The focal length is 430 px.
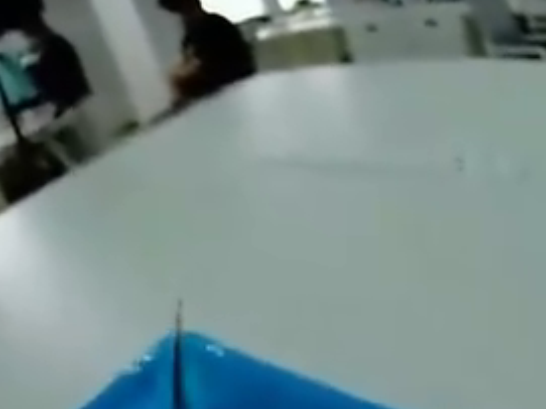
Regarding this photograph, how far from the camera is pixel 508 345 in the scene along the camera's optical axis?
0.20 m

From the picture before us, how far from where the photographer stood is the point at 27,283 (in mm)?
387

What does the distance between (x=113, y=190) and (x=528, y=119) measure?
1.914ft

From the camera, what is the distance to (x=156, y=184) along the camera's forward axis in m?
0.56

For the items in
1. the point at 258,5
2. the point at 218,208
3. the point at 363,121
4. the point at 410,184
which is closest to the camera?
the point at 410,184

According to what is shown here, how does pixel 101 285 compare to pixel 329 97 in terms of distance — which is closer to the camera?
pixel 101 285

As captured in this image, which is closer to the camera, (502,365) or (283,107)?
(502,365)

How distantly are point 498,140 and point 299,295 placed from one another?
31.6 centimetres

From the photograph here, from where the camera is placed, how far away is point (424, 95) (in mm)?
642

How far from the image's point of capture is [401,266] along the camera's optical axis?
28.4 cm

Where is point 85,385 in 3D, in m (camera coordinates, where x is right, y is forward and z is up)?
(-0.117, 0.236, -0.117)

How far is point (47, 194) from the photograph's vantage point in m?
0.68

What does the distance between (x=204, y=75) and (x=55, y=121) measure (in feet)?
2.62

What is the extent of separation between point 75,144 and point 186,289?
2.11 metres

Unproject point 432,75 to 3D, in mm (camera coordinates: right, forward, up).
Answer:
(315, 760, 248)

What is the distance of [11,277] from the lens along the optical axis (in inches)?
16.24

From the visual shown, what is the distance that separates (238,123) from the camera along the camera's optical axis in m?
0.74

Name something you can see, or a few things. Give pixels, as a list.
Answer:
- tweezers (176, 373)
